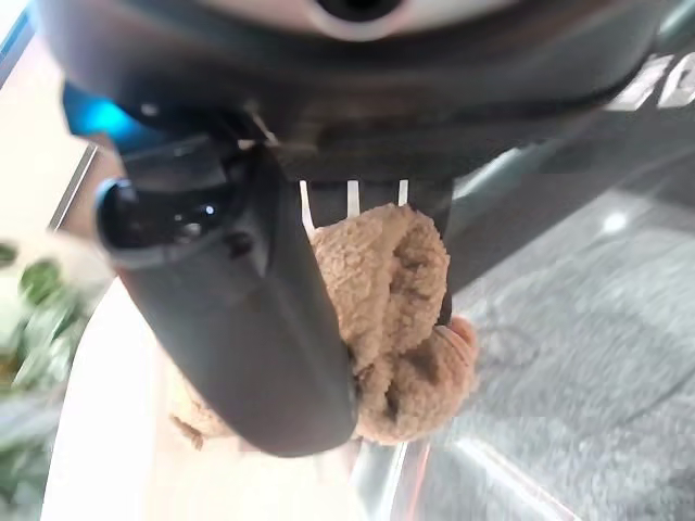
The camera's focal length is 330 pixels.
Find the distance between the spot at pixel (430, 50) and the camera. In centimeters, please. No need to be exact. Say it as you would aloud. Four centimetres.
Tell me the distance between the spot at pixel (342, 440) and the spot at pixel (283, 256). In centimeters, please. No need to be exact. Say it as you would aloud. Six centimetres.
Need to know the nearer one: the spot at pixel (342, 440) or the spot at pixel (339, 68). The spot at pixel (339, 68).
Report the depth value at the spot at pixel (297, 282). In centimeters, please. No need to be exact. Say it as you would aloud. Seven centimetres.
depth from camera for the spot at pixel (282, 241)
In centimeters, please. No need to be exact. Say it as you would aloud. Six centimetres.
Determine the distance from the spot at pixel (142, 106) to the spot at pixel (430, 50). In centimeters, please. No need to be exact. Say it as you would aloud. Five centimetres.
What's the depth to the spot at pixel (142, 106), in centimeters? No need to be exact. Say it as you would aloud. Five centimetres.
